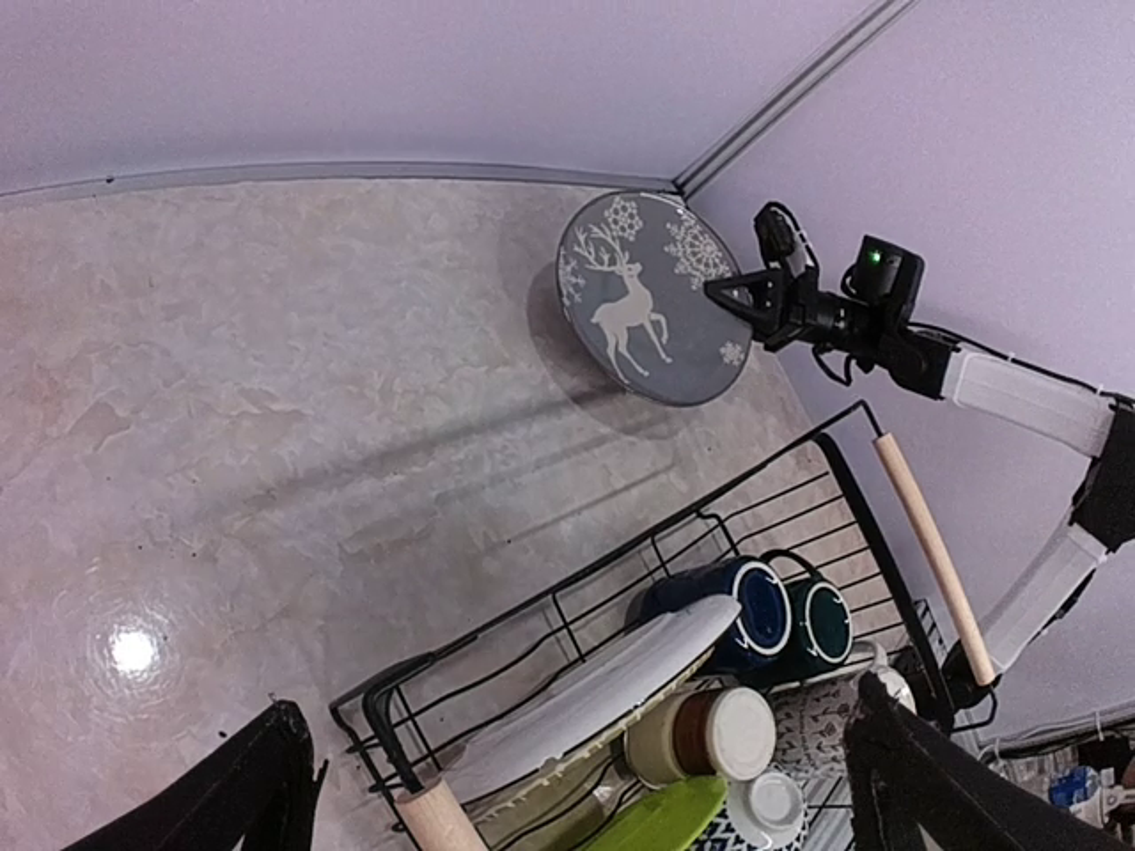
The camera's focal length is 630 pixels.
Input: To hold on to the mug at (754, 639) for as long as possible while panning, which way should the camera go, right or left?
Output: Right
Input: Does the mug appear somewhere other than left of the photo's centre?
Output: Yes
